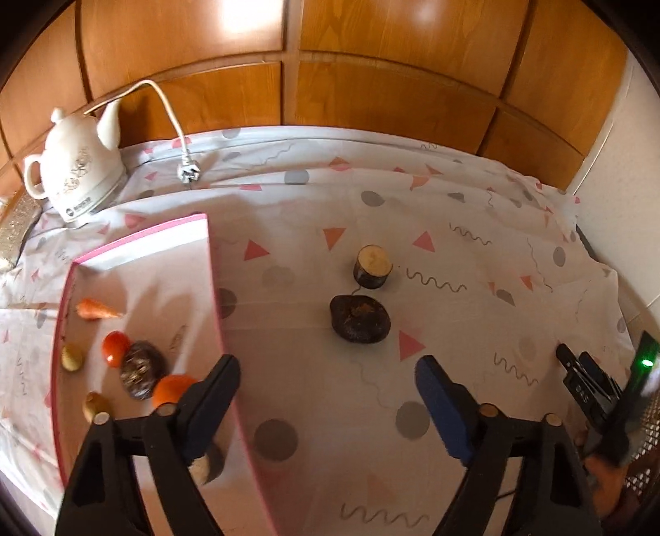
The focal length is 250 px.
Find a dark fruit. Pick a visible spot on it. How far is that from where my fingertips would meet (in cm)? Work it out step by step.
Where the fingertips would meet: at (327, 353), depth ~ 13.1 cm
Dark fruit: at (360, 318), depth ~ 18.4 cm
Forward = object depth - fingertip depth = 18.4 - 13.1 = 5.3 cm
Right of the fingertips ~ 2.4 cm
Down from the fingertips ~ -1.2 cm
Distance = sqrt(forward**2 + right**2 + down**2) = sqrt(5.3**2 + 2.4**2 + (-1.2)**2) = 5.9 cm
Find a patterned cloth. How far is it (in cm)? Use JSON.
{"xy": [454, 198], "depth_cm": 31.8}
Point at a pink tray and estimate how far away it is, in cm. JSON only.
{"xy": [215, 289], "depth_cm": 17.9}
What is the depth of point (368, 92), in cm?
31.2
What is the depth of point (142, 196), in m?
0.274
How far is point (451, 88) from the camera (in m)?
0.292
